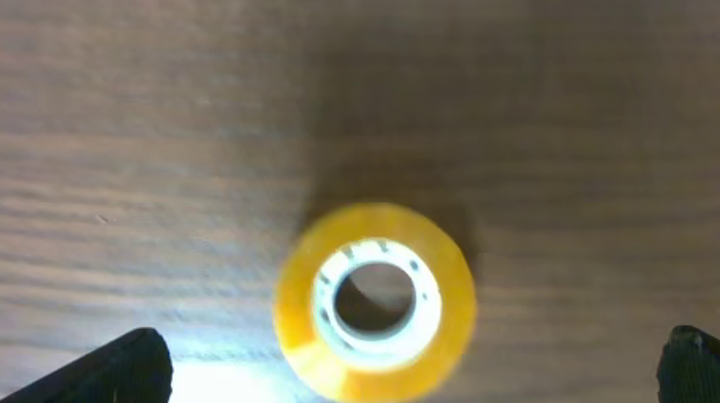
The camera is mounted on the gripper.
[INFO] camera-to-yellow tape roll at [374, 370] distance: 0.140 m
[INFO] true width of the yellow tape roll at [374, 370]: 0.055 m
